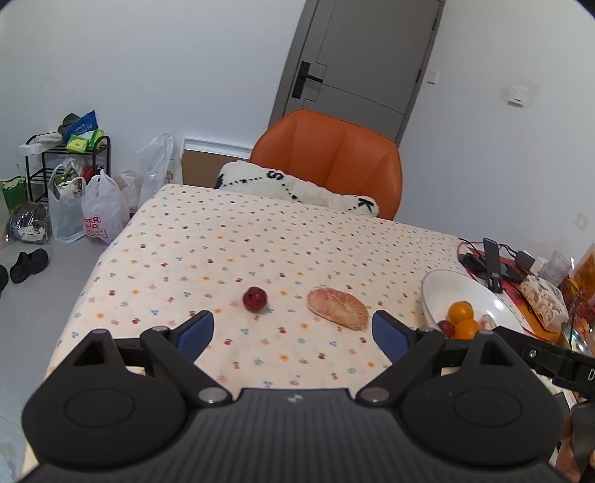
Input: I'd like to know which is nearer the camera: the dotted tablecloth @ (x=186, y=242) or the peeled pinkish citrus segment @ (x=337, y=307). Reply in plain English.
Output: The peeled pinkish citrus segment is nearer the lens.
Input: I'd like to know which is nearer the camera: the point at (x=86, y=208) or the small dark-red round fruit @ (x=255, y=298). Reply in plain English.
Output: The small dark-red round fruit @ (x=255, y=298) is nearer the lens.
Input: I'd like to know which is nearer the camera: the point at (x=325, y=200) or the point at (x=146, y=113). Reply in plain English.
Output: The point at (x=325, y=200) is nearer the lens.
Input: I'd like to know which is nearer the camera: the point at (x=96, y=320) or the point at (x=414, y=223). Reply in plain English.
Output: The point at (x=96, y=320) is nearer the lens.
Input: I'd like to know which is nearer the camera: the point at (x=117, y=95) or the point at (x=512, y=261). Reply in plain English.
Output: The point at (x=512, y=261) is nearer the lens.
